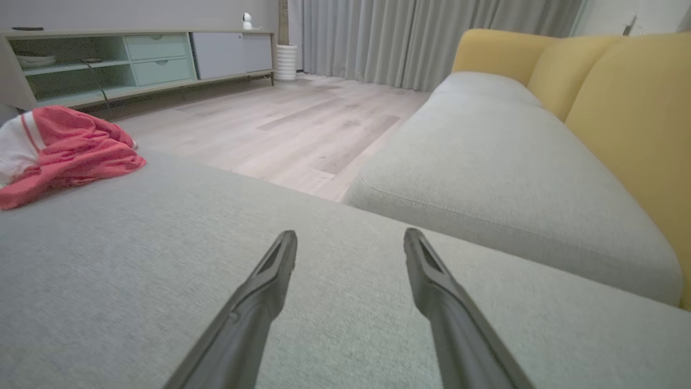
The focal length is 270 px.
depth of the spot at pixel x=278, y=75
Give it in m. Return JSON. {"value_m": 3.001}
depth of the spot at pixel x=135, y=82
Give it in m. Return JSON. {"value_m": 1.651}
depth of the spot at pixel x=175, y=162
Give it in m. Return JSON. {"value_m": 0.432}
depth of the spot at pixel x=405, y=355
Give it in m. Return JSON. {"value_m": 0.179}
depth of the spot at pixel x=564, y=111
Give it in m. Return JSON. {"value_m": 1.176}
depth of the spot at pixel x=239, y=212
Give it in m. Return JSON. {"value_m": 0.311}
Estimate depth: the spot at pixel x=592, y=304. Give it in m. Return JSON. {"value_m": 0.240}
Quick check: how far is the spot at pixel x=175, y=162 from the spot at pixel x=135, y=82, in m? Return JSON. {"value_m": 1.791}
